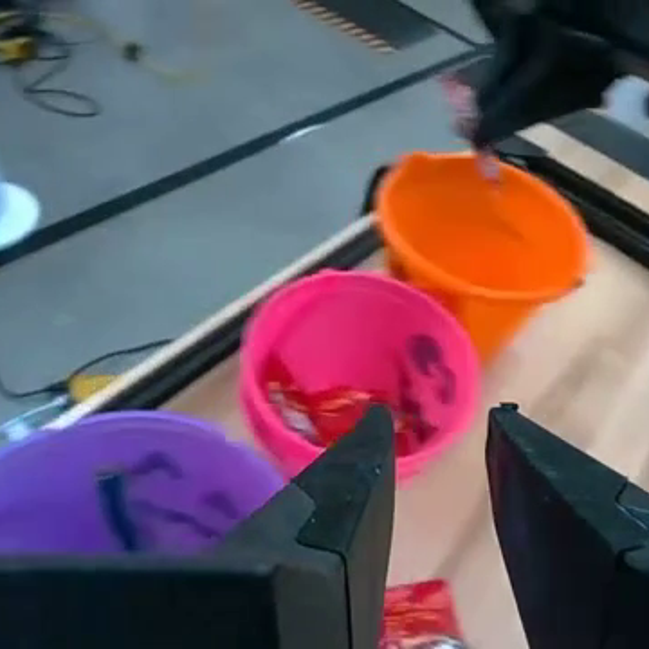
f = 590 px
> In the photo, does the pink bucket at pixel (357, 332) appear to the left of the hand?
Yes.
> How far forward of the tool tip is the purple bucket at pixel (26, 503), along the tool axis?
The purple bucket at pixel (26, 503) is 13.8 centimetres ahead.
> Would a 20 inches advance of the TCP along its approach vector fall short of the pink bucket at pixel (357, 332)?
No.
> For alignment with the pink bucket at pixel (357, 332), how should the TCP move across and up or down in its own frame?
To center the pink bucket at pixel (357, 332) on the tool axis, the gripper moves 3.4 centimetres to the left and 9.4 centimetres down.
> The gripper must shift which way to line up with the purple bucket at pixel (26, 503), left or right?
left
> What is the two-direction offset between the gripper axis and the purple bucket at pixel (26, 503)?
To center the purple bucket at pixel (26, 503) on the tool axis, the gripper moves 18.7 centimetres to the left and 12.0 centimetres down.
